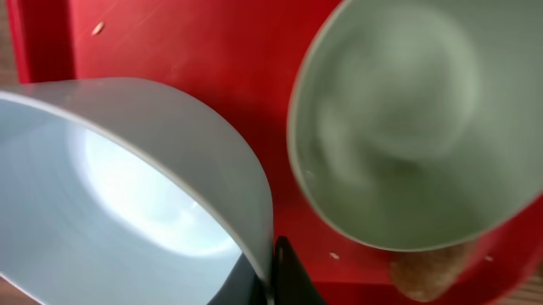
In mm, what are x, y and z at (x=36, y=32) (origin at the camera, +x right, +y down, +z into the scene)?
(-101, -52, 117)

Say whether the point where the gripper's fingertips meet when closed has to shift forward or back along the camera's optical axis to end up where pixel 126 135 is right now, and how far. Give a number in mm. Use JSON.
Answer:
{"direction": "back", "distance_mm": 33}

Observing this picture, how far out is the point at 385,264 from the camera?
19.1 centimetres

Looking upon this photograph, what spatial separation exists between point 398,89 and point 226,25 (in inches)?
3.78

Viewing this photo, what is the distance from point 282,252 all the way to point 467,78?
136mm

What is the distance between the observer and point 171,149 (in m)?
0.069

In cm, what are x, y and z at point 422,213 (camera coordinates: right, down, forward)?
(7.9, 3.2, 14.4)

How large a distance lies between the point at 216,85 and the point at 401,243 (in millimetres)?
124

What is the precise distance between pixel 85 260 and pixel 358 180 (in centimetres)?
14.6

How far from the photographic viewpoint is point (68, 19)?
12.4 cm

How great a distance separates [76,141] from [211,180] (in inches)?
3.56

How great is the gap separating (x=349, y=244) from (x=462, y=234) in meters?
0.069

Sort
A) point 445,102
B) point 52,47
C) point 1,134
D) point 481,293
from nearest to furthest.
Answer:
point 1,134 → point 52,47 → point 445,102 → point 481,293

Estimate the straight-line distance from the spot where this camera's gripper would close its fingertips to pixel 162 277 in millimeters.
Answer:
76

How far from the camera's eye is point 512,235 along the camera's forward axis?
0.182 meters

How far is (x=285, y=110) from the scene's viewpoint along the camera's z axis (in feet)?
0.484

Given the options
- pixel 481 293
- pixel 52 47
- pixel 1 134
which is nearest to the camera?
pixel 1 134

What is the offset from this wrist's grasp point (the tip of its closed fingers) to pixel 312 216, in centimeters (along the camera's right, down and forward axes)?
(2.6, 0.6, 7.7)

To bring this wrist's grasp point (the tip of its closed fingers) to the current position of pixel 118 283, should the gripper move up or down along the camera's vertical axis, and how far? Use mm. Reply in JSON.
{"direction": "down", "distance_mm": 29}

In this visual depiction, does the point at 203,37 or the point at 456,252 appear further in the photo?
the point at 456,252

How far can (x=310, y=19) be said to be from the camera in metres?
0.133

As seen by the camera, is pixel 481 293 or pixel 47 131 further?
pixel 481 293

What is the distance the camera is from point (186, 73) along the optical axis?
0.136 metres

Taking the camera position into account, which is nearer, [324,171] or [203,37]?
[203,37]

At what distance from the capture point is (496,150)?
13.4 cm

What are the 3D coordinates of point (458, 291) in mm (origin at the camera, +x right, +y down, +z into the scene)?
(134, 99, 196)

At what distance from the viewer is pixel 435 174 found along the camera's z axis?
5.90 inches
